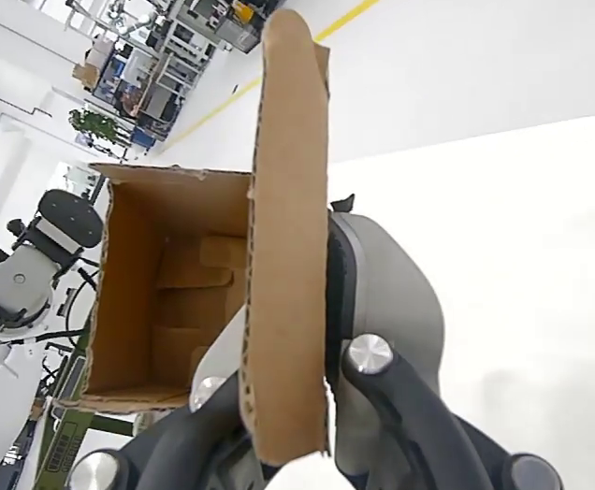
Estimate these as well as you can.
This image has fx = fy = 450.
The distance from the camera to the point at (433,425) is 2.8 inches.
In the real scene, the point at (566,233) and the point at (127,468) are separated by 13.3 inches, point to point.
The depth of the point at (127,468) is 2.8 inches.
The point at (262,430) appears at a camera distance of 3.0 inches.
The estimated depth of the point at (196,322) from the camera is 7.0 inches.
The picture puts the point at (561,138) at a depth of 13.7 inches.
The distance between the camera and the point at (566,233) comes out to 12.5 inches.
